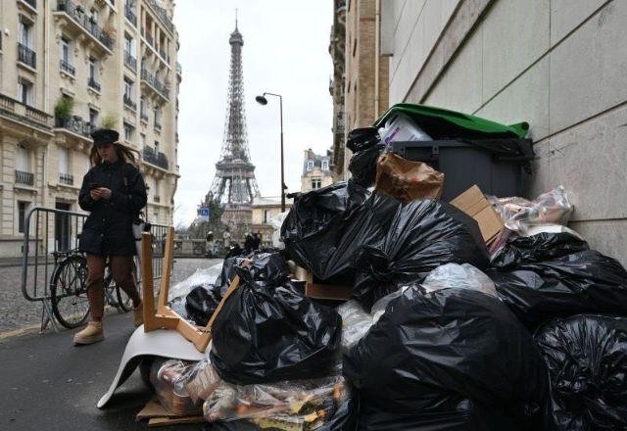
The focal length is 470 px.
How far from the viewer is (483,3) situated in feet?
13.5

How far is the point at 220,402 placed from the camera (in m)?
1.97

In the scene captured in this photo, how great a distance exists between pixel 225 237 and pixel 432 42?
83.5 ft

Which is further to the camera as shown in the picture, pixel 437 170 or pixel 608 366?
pixel 437 170

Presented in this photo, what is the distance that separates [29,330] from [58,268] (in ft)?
2.05

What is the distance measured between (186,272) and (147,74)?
88.6 ft

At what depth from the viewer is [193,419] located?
2.23 m

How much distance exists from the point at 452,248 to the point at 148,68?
124 feet

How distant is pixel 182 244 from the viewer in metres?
26.7

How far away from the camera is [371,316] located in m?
2.22

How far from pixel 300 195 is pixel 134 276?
119 inches

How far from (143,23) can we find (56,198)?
55.3 feet

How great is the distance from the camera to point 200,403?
2184 mm

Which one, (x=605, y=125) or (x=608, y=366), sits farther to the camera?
(x=605, y=125)

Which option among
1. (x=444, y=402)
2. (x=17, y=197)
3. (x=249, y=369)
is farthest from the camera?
(x=17, y=197)

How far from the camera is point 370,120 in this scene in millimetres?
12461

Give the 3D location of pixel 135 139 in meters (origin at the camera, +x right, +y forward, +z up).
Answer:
(-12.24, 32.38, 5.23)

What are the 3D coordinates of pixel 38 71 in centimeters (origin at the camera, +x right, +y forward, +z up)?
(-1319, 2256, 689)

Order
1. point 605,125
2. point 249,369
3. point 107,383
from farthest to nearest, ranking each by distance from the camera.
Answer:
point 107,383 → point 605,125 → point 249,369

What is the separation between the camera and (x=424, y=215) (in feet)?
7.88

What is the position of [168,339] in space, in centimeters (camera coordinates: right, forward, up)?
(-74, 239, -63)

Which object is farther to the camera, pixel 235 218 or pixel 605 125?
pixel 235 218

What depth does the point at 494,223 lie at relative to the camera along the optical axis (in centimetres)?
279
